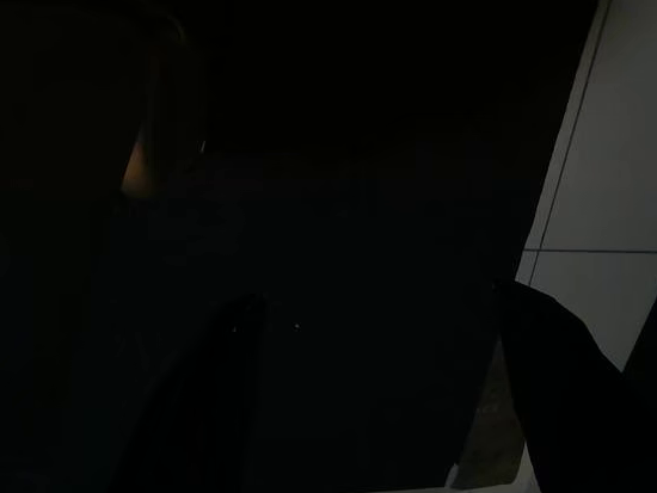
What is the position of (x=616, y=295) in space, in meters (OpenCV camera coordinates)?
(0.428, 0.072, 0.707)

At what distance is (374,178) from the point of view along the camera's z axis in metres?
0.558

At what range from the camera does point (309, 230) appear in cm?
57.3

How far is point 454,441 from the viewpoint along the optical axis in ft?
2.514

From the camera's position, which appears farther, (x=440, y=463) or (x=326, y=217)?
(x=440, y=463)

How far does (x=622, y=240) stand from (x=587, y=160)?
5.72 inches

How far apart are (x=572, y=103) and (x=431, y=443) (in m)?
0.535

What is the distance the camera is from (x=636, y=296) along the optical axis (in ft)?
2.340

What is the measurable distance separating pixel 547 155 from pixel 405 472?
1.740 feet

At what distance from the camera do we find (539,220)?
631 millimetres

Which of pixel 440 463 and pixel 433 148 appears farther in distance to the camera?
pixel 440 463

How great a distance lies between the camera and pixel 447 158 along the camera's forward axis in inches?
22.14

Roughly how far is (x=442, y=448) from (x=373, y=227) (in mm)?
410

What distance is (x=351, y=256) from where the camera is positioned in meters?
0.592

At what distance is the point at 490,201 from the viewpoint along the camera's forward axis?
0.596 m

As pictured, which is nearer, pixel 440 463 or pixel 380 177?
pixel 380 177

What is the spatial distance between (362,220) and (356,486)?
1.505ft

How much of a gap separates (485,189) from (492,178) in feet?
0.051

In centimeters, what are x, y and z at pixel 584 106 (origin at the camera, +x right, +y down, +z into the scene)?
(31.4, -17.1, 57.8)

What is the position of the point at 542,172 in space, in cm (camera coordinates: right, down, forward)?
(26.9, -9.3, 59.6)

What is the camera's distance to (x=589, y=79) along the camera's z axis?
56.4cm
